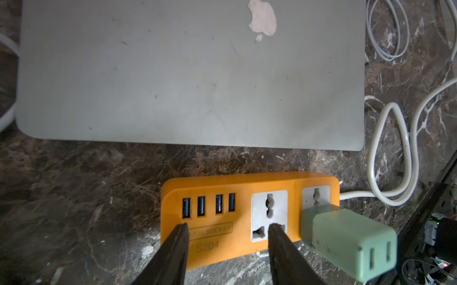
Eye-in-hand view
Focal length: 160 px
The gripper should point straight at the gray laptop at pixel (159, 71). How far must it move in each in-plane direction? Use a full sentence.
For a straight-on approach to the gray laptop at pixel (159, 71), shift the end effector 4.6 cm to the left and 7.9 cm up.
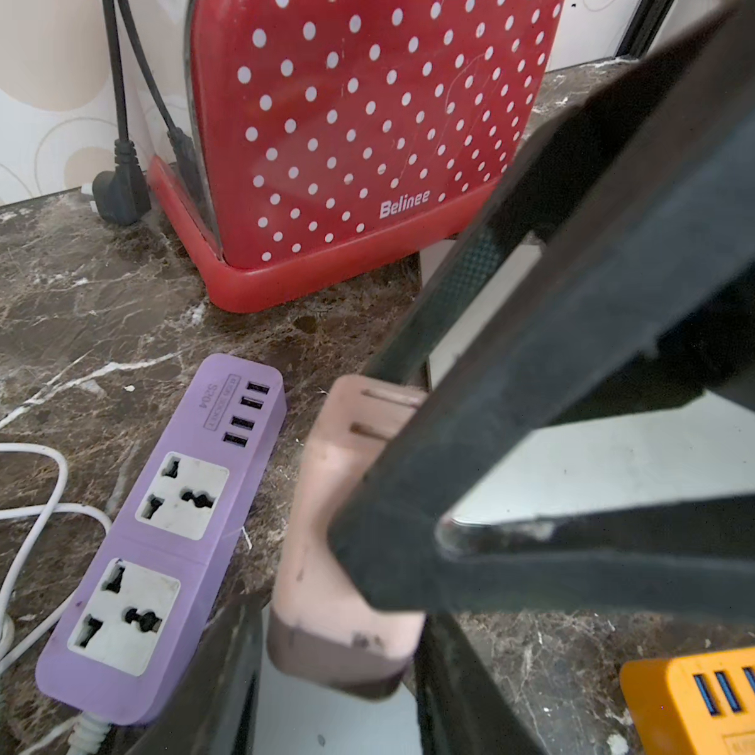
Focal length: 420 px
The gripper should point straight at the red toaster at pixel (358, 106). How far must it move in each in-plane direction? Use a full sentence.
For a straight-on approach to the red toaster at pixel (358, 106), shift the end effector 1.3 cm to the right and 10.7 cm up.
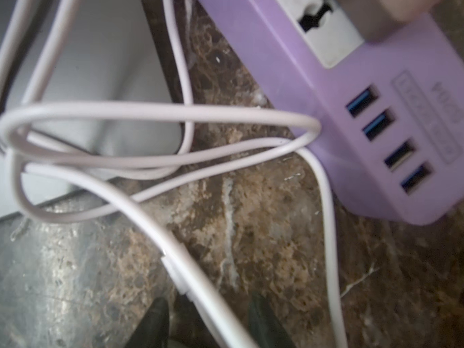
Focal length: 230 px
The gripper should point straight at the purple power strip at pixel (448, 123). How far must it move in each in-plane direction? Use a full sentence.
For a straight-on approach to the purple power strip at pixel (448, 123), shift the end effector 8.3 cm to the right and 6.9 cm up.
